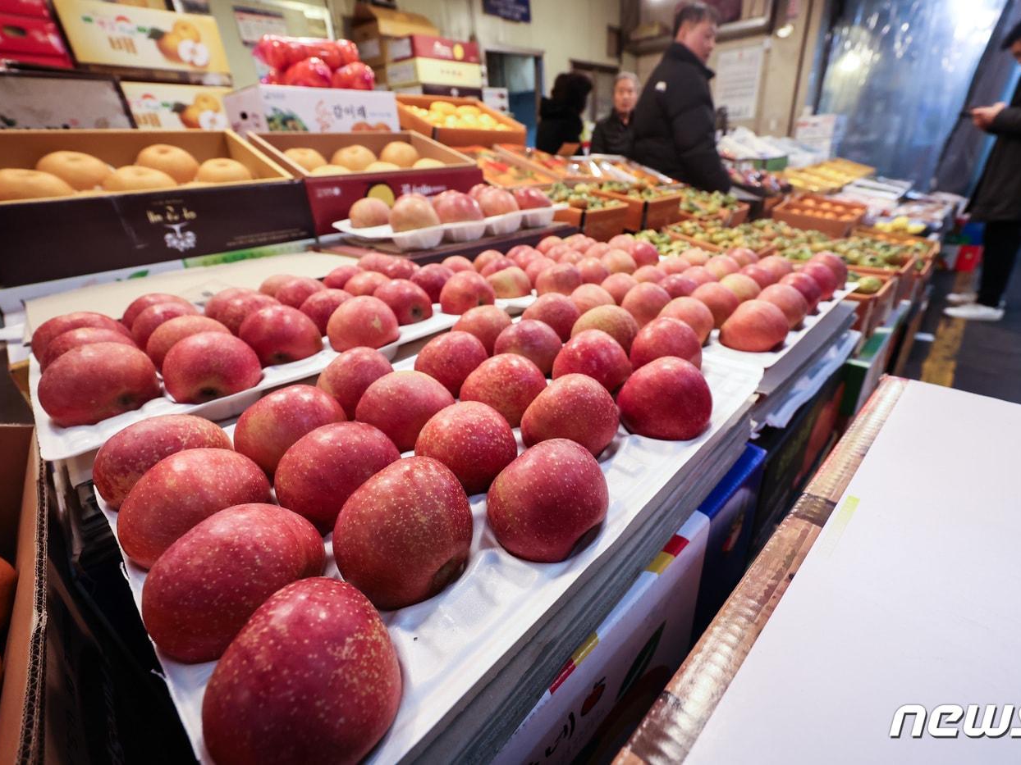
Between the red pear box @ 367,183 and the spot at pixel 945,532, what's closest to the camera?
The spot at pixel 945,532
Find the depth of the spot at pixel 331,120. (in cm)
121.9 centimetres
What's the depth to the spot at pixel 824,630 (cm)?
39.4 centimetres
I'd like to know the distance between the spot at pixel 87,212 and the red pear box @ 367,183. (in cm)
41.4 centimetres
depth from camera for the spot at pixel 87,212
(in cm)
79.6 centimetres
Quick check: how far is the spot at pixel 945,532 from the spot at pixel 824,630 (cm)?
14.4 centimetres
